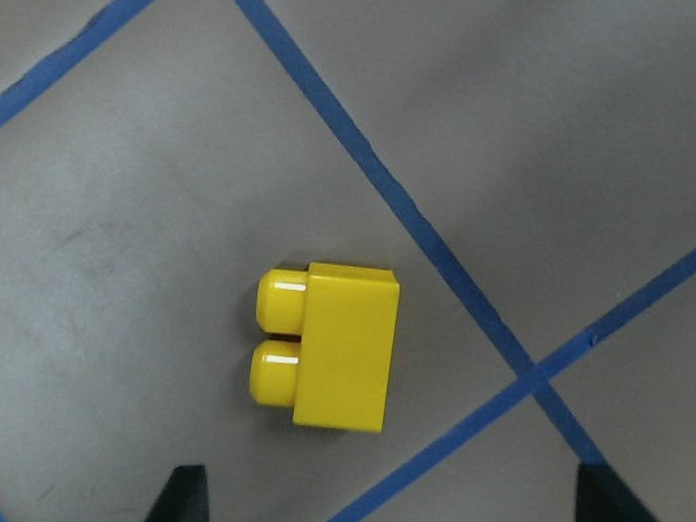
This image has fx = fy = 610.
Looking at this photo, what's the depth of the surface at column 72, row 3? 9.7 in
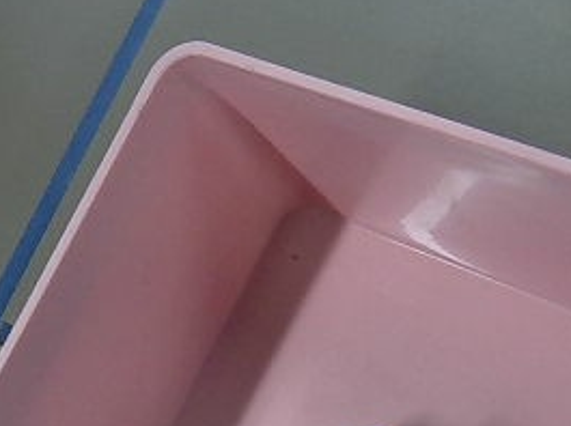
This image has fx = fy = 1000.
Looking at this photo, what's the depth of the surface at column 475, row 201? 11.5 in
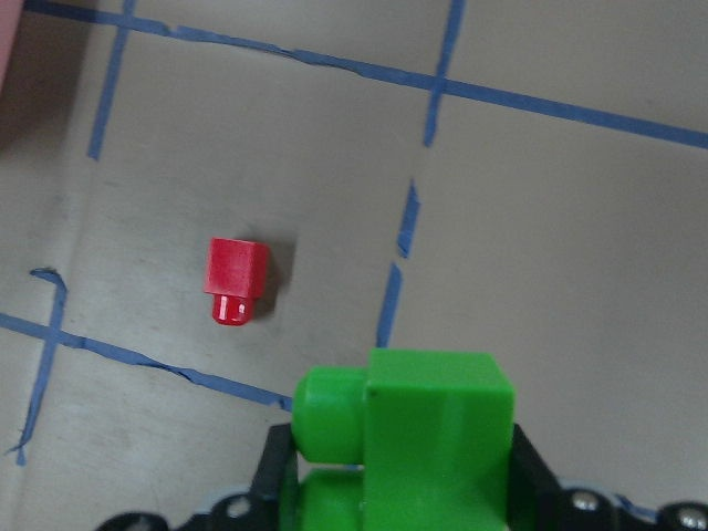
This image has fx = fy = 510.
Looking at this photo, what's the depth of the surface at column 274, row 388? 14.3 in
